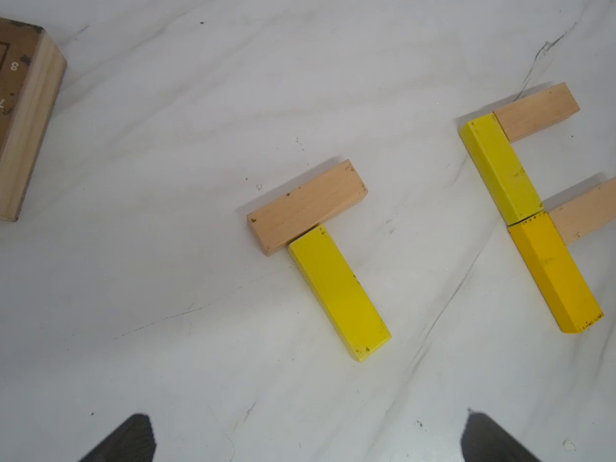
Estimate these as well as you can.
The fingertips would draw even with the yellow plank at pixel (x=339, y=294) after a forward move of 12.6 centimeters.
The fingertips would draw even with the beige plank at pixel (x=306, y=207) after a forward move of 16.1 centimeters.
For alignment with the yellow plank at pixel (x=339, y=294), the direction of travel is right.
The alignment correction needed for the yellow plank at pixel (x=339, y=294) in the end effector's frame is 2.0 centimeters to the right and 3.9 centimeters down.
